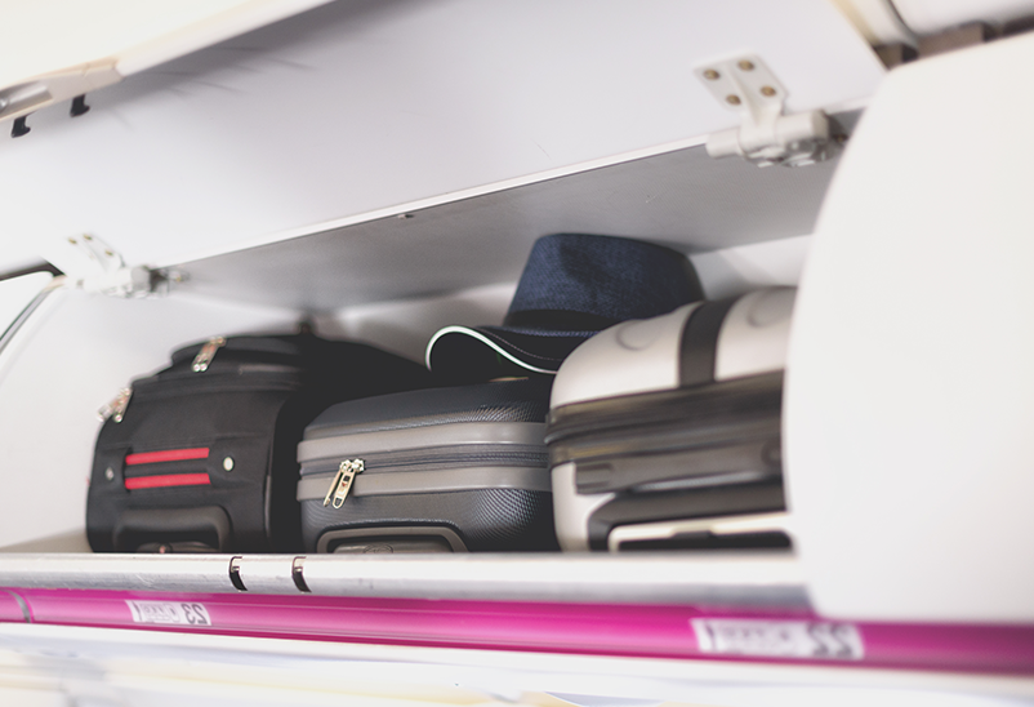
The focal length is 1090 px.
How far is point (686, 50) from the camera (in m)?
1.001
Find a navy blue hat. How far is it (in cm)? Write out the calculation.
Location: (566, 303)
Edge pixels: (429, 368), (682, 254)
Apparent size = √((682 − 429)² + (368 − 254)²) = 277 px
Real size ≈ 33.8 cm
Depth = focal length × real size / apparent size = 1090 × 33.8 / 277 = 133.0 cm
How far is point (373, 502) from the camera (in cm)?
119.9
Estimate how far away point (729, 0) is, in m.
0.954
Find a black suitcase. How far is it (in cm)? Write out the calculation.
Location: (223, 441)
Edge pixels: (87, 532), (370, 346)
Apparent size = √((370 − 87)² + (532 − 346)²) = 339 px
Real size ≈ 43.5 cm
Depth = focal length × real size / apparent size = 1090 × 43.5 / 339 = 139.9 cm
